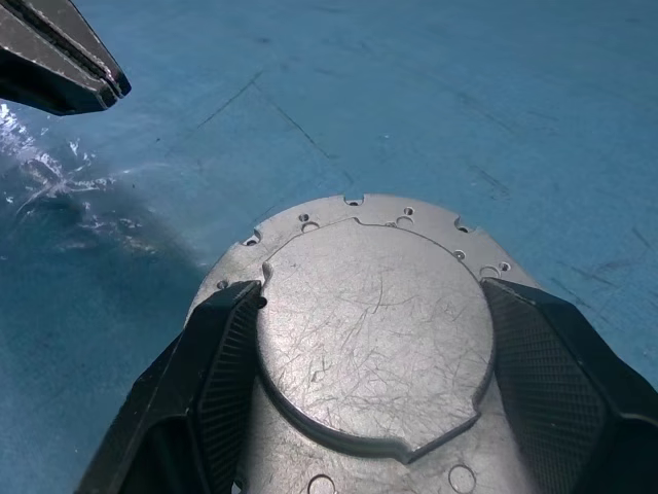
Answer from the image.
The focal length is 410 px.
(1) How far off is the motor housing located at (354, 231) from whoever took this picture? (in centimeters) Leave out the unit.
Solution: 11.1
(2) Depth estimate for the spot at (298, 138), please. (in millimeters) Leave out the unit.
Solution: 212
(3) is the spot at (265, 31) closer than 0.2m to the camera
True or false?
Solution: False.
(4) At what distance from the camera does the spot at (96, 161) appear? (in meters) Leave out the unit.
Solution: 0.208
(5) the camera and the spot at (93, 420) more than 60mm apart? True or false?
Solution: True.
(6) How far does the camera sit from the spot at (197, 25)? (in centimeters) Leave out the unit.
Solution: 30.7
